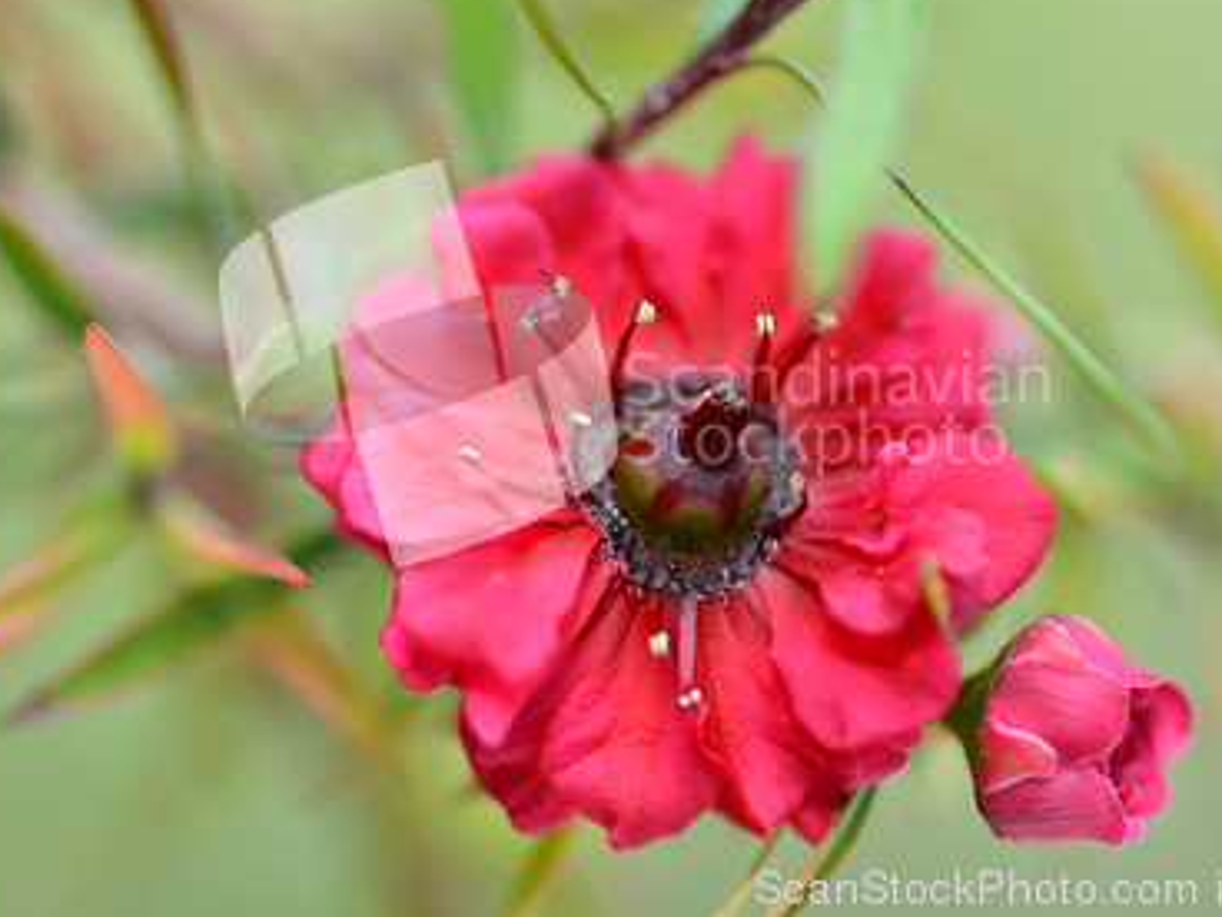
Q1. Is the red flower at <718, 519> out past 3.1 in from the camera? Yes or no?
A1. No.

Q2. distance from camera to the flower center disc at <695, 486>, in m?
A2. 0.056

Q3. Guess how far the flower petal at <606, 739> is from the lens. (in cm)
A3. 5.0

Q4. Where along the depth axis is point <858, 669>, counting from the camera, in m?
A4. 0.050

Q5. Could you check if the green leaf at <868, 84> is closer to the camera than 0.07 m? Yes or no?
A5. Yes.

